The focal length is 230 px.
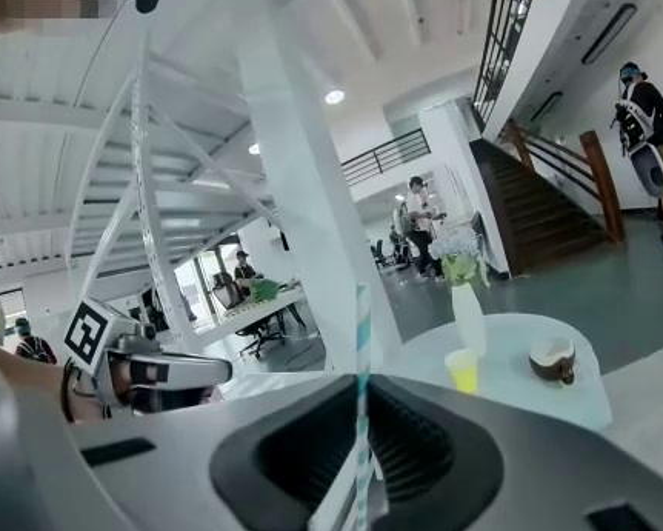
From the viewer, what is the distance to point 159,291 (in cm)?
47.5

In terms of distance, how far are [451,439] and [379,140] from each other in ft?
19.188

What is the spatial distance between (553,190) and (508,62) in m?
2.195

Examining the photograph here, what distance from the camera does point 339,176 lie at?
0.867m

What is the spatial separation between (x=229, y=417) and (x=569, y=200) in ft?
13.169

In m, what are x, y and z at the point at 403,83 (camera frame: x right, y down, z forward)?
(1.594, -4.275, 4.396)

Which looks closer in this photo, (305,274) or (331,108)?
(305,274)

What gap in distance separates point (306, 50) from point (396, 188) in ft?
11.460

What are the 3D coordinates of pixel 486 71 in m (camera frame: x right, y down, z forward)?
(2.896, -3.770, 3.038)

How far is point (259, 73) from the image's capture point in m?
0.771

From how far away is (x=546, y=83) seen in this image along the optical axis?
201.9 cm

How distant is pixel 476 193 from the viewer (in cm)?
216.4

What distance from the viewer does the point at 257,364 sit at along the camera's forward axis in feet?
8.429

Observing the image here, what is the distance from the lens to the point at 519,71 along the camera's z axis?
1.972 meters

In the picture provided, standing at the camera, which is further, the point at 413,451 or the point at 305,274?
the point at 305,274

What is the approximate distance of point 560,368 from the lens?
0.303 metres

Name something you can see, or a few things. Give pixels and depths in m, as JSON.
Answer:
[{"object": "straight white beams", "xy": [303, 199], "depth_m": 0.777}, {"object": "straw", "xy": [363, 367], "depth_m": 0.103}, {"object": "round ceiling lamp", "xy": [333, 97], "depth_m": 4.504}]

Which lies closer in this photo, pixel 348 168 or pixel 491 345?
pixel 491 345
